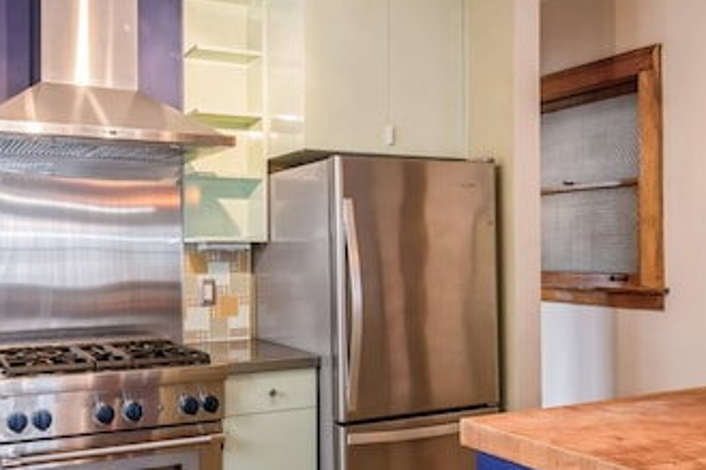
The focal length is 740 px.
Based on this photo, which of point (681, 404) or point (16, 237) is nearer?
point (681, 404)

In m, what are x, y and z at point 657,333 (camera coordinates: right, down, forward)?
(1.39, 0.46, 3.59)

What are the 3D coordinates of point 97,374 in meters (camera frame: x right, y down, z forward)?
(-0.83, 0.46, 2.34)

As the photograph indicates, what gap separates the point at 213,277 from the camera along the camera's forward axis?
3.26 metres

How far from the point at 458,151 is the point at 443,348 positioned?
0.91 metres

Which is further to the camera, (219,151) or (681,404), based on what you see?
(219,151)

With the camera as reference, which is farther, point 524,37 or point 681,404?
point 524,37

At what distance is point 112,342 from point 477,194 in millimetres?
1594

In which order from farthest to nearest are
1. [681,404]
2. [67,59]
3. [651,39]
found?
[651,39]
[67,59]
[681,404]

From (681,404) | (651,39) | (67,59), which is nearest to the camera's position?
(681,404)

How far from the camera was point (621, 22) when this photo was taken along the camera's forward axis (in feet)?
12.4

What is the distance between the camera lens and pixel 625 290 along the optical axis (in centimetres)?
372

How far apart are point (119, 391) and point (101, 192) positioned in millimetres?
989

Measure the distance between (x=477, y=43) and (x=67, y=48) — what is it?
5.64 feet

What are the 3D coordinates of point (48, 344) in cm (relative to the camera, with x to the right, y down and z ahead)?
(-121, 44, 283)

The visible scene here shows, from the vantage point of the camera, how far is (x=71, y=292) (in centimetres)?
294

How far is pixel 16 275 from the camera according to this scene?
2824 mm

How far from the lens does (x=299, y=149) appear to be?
3016 millimetres

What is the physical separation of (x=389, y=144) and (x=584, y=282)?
1.46 meters

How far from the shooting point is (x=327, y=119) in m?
3.01

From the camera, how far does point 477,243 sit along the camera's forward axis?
3035mm

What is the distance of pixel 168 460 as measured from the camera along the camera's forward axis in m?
2.48

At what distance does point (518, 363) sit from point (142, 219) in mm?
1667
